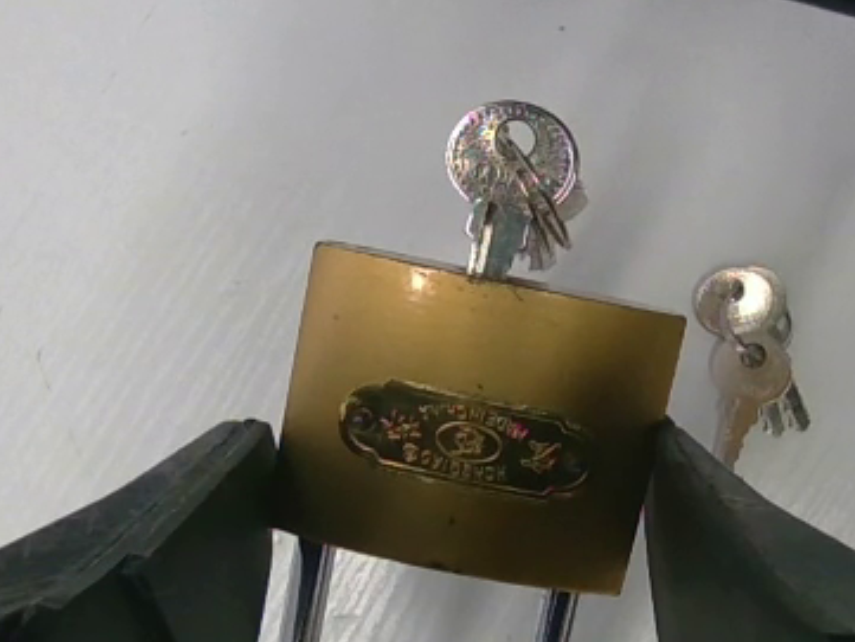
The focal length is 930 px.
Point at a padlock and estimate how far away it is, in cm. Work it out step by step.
Pixel: (470, 418)
Opposite edges: (289, 386), (649, 459)
Span in the image = sqrt((649 - 289)^2 + (459 - 386)^2) = 367 px
Actual span ≈ 5.4 cm
Depth = focal length * actual span / span in the image = 930 * 5.4 / 367 = 13.7 cm
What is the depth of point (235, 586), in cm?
12.6
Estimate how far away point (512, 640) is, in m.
0.23
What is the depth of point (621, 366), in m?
0.14
